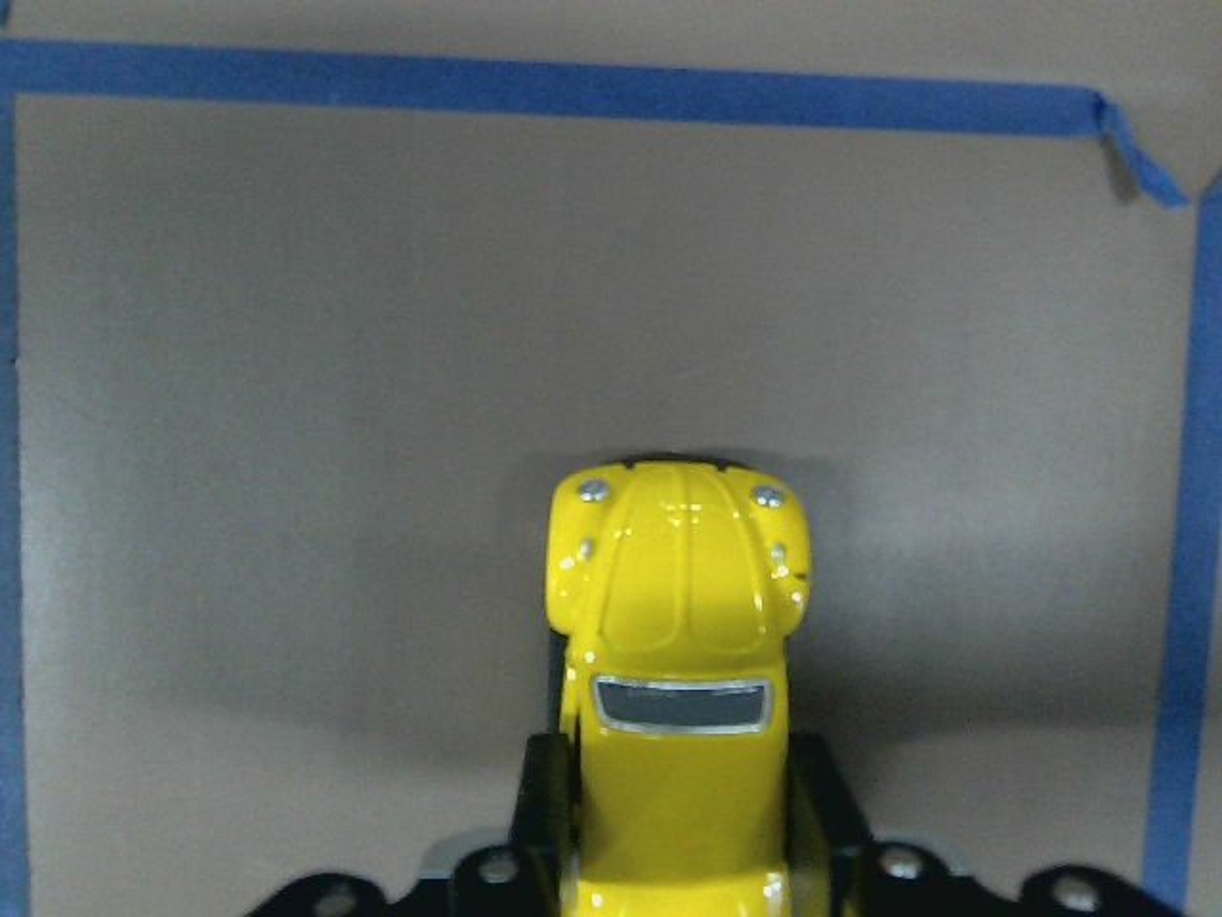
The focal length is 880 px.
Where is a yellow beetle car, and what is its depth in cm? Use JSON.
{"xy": [676, 554], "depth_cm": 14.9}
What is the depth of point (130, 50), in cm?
17.1
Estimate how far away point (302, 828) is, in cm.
18.4
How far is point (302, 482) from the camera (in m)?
0.18
